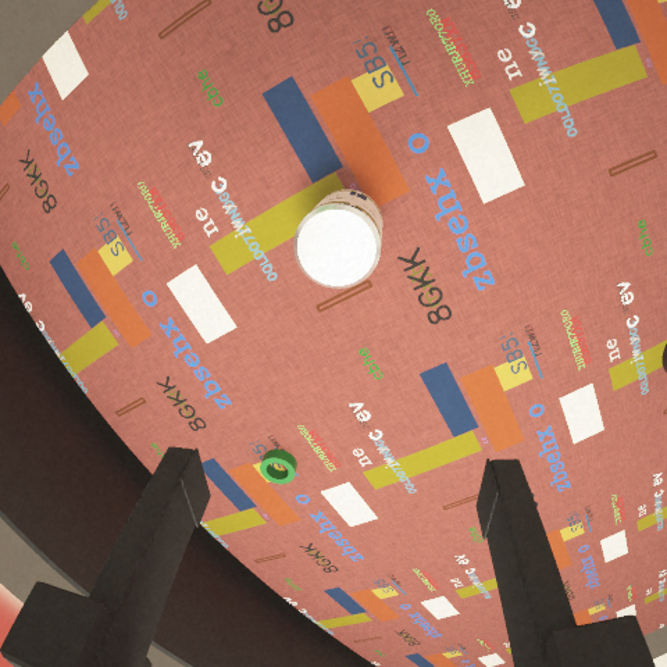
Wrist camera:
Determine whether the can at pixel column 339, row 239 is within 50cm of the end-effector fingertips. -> Yes
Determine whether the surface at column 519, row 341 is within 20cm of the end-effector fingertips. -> No
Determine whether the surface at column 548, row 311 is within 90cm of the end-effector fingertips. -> Yes
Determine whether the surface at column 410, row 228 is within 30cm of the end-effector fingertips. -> No
